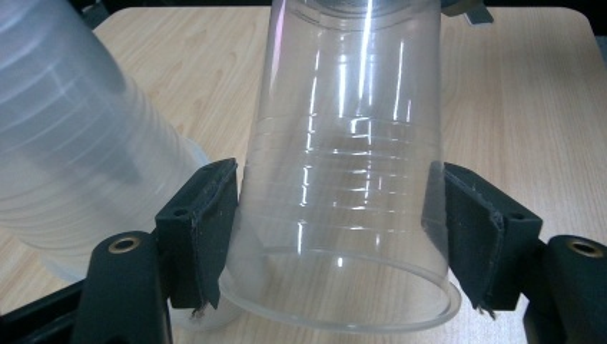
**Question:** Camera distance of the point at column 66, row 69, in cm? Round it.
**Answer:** 7 cm

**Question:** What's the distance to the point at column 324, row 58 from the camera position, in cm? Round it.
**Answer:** 8 cm

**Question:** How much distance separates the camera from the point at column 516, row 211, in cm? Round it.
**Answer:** 7 cm

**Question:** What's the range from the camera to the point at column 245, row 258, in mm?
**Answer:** 81 mm

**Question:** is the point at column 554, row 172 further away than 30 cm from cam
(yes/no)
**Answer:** no

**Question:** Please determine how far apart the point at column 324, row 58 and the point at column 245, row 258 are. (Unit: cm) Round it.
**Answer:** 6 cm

